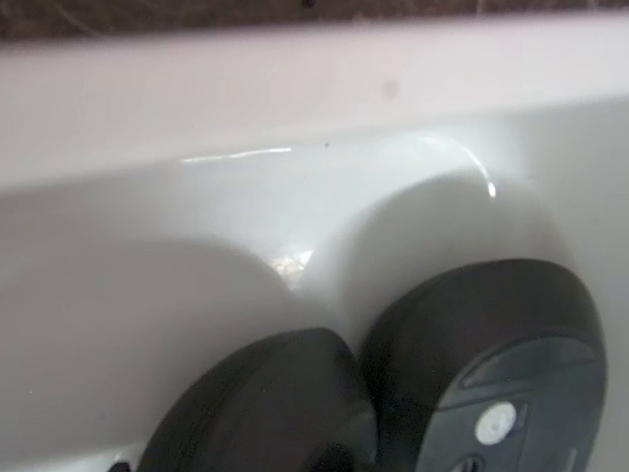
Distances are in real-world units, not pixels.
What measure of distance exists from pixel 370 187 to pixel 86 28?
2.46 inches

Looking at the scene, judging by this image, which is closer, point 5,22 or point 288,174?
point 5,22

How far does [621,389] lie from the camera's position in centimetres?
12.1

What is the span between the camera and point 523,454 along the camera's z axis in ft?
0.369

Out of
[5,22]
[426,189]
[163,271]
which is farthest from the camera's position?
[426,189]

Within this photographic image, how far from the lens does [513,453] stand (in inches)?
4.36

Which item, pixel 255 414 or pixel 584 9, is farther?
pixel 584 9

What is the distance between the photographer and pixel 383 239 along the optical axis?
0.356 ft

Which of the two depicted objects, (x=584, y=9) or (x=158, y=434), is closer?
(x=158, y=434)

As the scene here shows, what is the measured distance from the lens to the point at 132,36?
0.234 ft

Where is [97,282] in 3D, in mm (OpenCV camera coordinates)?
(-40, 8, 79)

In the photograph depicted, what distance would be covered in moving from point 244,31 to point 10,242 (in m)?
0.053

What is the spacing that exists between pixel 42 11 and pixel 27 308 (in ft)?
0.151

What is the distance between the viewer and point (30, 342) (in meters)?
0.076

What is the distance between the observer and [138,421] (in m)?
0.091

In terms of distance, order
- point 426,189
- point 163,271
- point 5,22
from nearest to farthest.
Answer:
point 5,22 → point 163,271 → point 426,189

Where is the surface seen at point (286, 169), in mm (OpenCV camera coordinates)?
(-6, -12, 91)

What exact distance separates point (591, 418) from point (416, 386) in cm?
4.9

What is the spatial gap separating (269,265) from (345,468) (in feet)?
0.126

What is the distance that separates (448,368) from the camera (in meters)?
0.098

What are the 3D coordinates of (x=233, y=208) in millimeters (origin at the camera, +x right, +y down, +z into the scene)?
(-16, -5, 88)

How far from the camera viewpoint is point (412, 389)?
0.100 m
